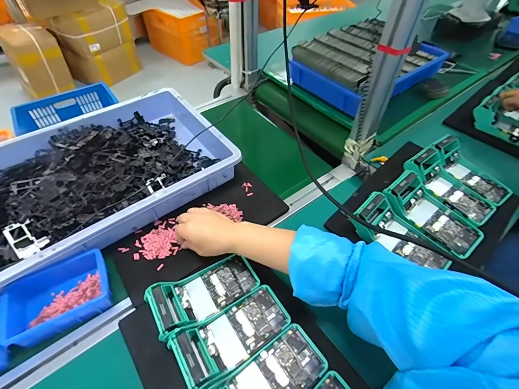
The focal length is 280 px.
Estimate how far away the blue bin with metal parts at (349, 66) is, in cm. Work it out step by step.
Edge pixels: (289, 65), (448, 53)
Physical span ≈ 50.5 cm
Apparent span = √((448 - 289)² + (65 - 53)²) = 159 px
Depth = focal length · physical span / apparent span = 280 · 50.5 / 159 = 88.9 cm
